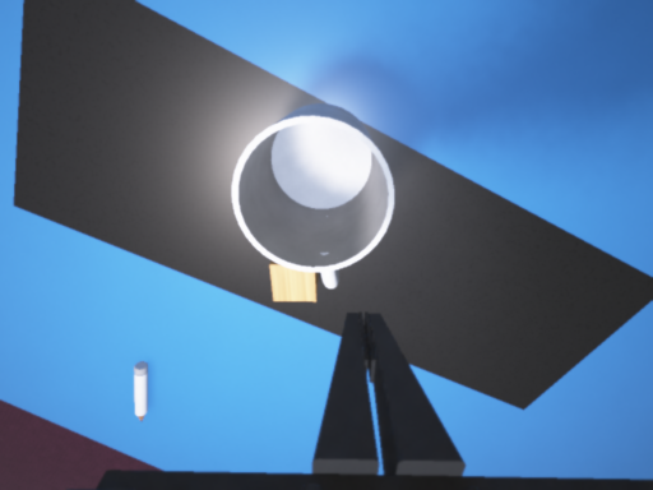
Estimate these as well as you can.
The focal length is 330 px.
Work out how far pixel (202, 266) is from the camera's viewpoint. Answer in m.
roughly 0.33 metres

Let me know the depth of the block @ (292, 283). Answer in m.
roughly 0.29 metres

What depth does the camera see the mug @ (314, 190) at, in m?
roughly 0.29 metres

